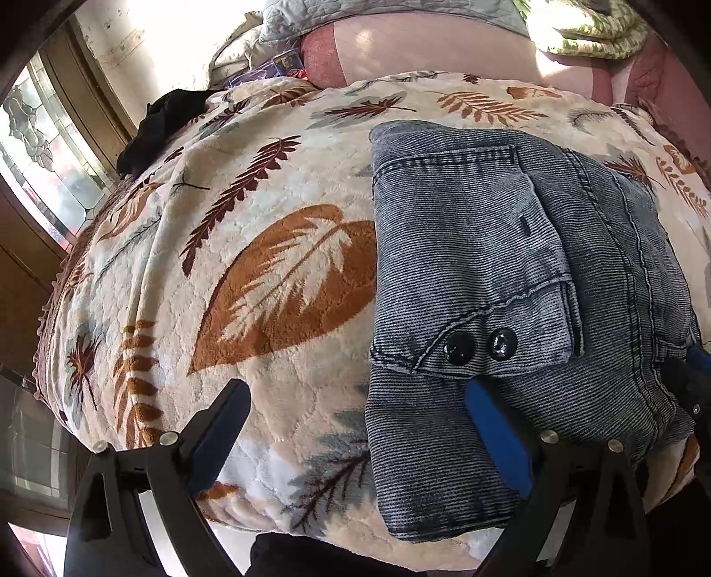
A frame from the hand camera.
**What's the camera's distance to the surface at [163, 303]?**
It's roughly 186mm from the lens.

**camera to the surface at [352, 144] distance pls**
I'd say 259mm.

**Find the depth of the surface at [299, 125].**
I'd say 329mm.

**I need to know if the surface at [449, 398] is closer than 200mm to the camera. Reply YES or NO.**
YES

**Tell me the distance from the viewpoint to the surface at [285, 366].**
Around 139mm.

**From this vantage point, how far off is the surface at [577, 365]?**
The surface at [577, 365] sits about 77mm away.

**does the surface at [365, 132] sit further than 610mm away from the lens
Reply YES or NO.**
NO

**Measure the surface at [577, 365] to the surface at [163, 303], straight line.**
My estimate is 268mm.

